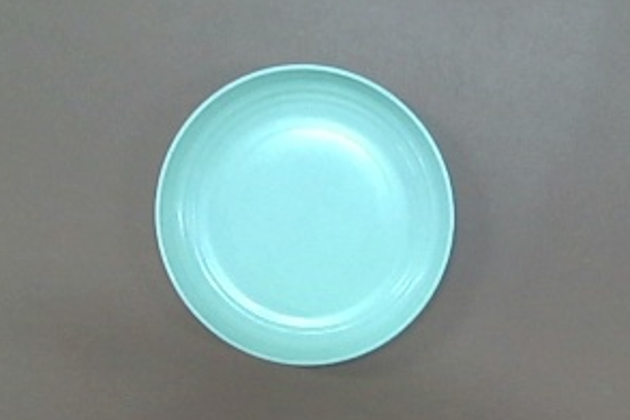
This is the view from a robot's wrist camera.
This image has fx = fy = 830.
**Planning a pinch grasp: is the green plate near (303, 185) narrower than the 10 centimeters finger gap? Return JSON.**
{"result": false}

